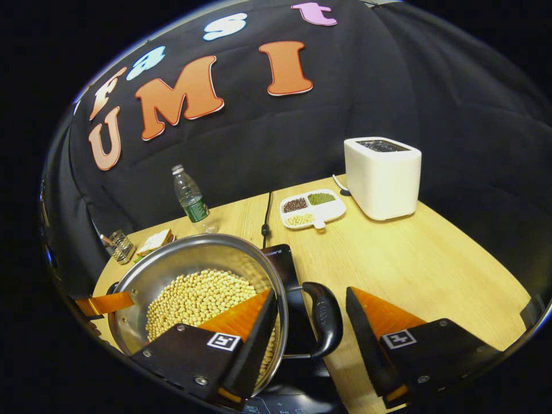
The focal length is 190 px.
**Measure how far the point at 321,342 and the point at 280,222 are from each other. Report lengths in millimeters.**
The distance is about 361 mm.

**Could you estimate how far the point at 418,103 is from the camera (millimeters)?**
Approximately 469 mm.

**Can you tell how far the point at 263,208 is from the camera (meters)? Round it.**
About 0.54 m.

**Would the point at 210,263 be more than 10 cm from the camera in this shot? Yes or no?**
yes

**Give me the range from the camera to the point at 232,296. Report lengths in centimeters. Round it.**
It's roughly 20 cm from the lens.

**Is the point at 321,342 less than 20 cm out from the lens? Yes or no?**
yes

